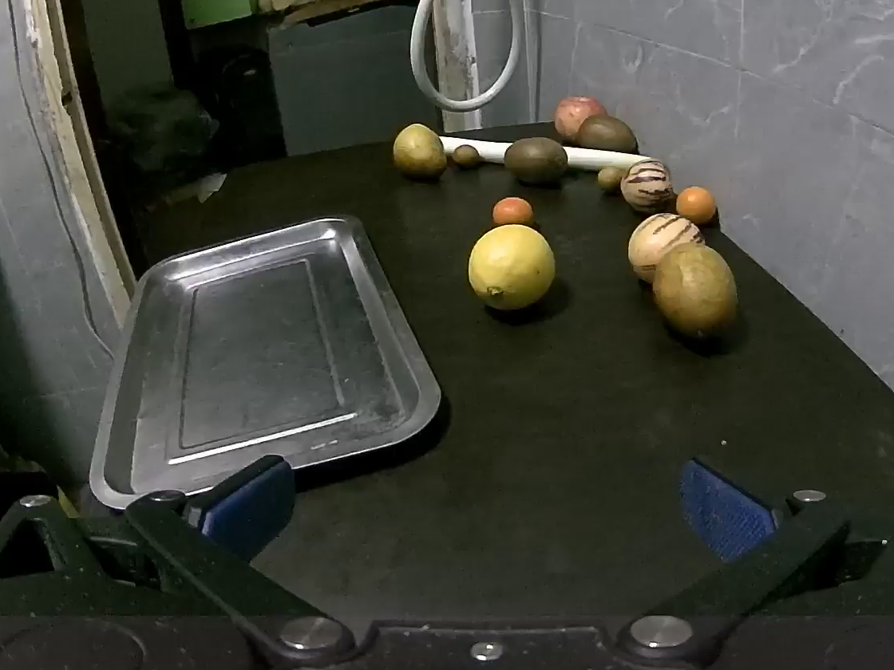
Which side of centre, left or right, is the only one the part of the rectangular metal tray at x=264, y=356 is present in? left
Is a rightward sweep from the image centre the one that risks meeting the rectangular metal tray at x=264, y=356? no
